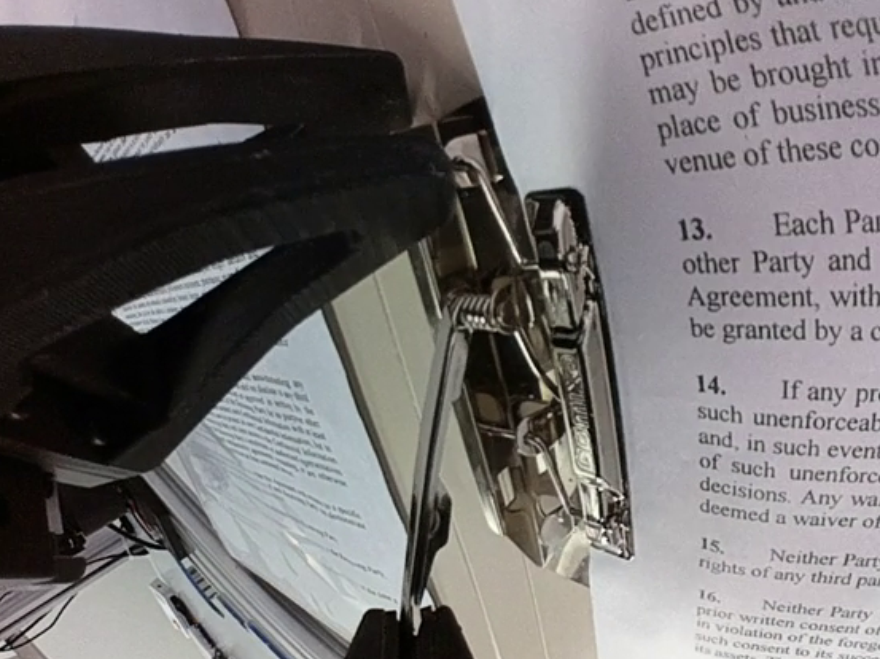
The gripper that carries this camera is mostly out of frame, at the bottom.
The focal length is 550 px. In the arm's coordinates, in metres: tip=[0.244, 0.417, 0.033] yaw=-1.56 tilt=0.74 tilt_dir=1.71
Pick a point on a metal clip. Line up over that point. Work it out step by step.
Metal clip: pixel (514, 266)
Spot straight below the gripper: (517, 525)
Error right in the image ≈ -0.006 m
Error up in the image ≈ 0.060 m
Image right, in the arm's axes = (cos(yaw), sin(yaw)) = (cos(-1.56), sin(-1.56)) = (0.011, -1.000)
Image up, in the arm's axes = (-sin(yaw), cos(yaw)) = (1.000, 0.011)
Move = error right · image right + error up · image up = -0.006 · (0.011, -1.000) + 0.060 · (1.000, 0.011) = (0.060, 0.007) m
New position = tip + move = (0.244, 0.417) + (0.060, 0.007) = (0.304, 0.424) m
Length of the move = √(0.060² + 0.007²) = 0.060 m
Lined up to begin with (within 0.02 m)? 0.060 ≥ 0.02, so no
